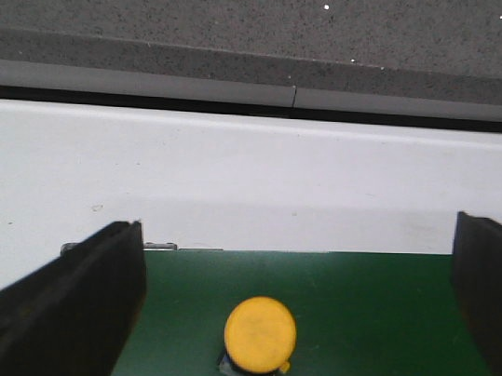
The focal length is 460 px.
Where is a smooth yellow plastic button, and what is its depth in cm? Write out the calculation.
Location: (259, 335)
Edge pixels: (224, 335), (295, 335)
Apparent size = 295 - 224 = 71 px
Real size: about 3.9 cm
Distance = focal length * real size / apparent size = 460 * 3.9 / 71 = 25.3 cm
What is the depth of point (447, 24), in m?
0.492
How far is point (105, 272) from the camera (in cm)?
8.5
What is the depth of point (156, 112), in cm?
48.4
